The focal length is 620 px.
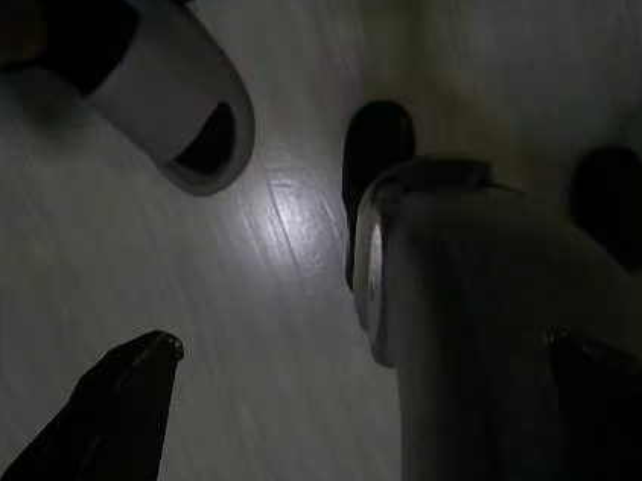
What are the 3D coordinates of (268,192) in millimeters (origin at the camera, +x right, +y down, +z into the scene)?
(-48, -43, 577)

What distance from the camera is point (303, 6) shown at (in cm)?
53.7

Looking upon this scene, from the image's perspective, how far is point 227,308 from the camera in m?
0.59

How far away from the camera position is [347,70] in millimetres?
548

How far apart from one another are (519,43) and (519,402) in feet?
1.61

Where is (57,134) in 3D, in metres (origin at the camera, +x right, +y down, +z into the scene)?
(-0.234, -0.093, 0.558)

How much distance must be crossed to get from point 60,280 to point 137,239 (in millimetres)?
86

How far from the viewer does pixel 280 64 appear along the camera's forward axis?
54.5 cm

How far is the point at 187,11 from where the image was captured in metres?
0.51

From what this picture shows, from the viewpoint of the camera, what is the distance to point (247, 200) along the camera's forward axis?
579mm

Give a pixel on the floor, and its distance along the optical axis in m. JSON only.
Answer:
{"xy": [283, 305], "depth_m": 0.594}

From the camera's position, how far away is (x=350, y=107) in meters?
0.56

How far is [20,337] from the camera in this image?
1.957 ft

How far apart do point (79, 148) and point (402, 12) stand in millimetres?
306

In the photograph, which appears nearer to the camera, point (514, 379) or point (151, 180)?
point (514, 379)

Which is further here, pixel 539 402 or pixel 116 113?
pixel 116 113

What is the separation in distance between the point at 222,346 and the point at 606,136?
0.40 m
